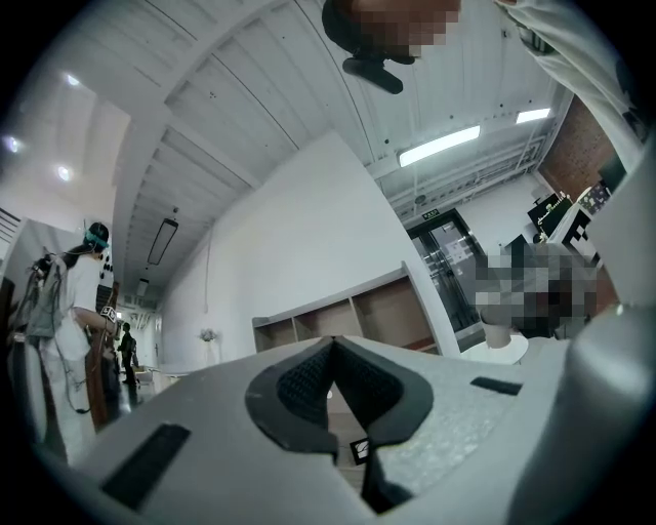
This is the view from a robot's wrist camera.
What distance is the surface at (332, 232) from the camera at, in cm? Answer: Roughly 91 centimeters
Tell me if the surface at (377, 129) is farther away than the surface at (330, 147). (yes/no) Answer: Yes
closest to cam between the surface at (321, 266) and the surface at (328, 130)? Answer: The surface at (321, 266)
Please report the distance between the lens and the surface at (210, 293). I need it in cm. Answer: Roughly 137 centimeters
